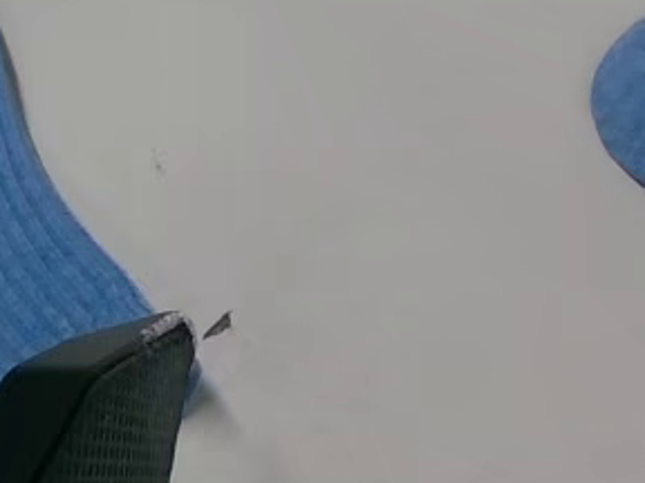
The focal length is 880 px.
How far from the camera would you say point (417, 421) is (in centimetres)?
14.7

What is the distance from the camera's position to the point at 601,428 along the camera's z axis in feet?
0.469

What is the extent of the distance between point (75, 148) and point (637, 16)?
139mm

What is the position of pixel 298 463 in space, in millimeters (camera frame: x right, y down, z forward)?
(-4, 36, 143)

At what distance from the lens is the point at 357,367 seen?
15.4cm

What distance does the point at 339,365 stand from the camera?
15.5 cm

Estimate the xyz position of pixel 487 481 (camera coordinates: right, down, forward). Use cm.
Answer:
(2.7, 3.9, 13.9)

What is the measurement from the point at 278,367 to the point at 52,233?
0.173 feet

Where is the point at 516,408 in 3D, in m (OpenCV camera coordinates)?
(0.033, 0.029, 0.147)

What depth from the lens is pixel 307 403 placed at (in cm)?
15.0

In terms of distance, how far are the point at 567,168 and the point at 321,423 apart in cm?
7.8

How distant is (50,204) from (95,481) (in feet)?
0.360

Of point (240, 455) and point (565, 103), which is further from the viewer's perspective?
point (565, 103)

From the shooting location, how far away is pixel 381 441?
0.475 ft

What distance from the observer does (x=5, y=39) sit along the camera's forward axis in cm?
21.6

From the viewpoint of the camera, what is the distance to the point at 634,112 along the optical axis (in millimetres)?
187

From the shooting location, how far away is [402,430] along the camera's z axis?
146 mm

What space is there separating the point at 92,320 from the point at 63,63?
7.6 centimetres

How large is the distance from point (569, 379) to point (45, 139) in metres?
0.120
